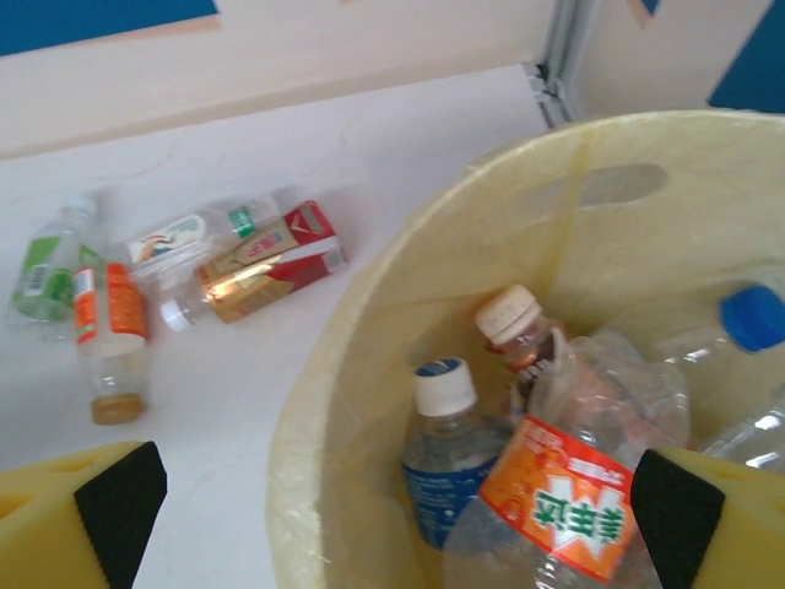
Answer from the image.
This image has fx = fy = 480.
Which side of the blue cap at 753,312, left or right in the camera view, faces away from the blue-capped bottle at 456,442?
right
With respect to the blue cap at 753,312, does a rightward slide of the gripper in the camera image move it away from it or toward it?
toward it
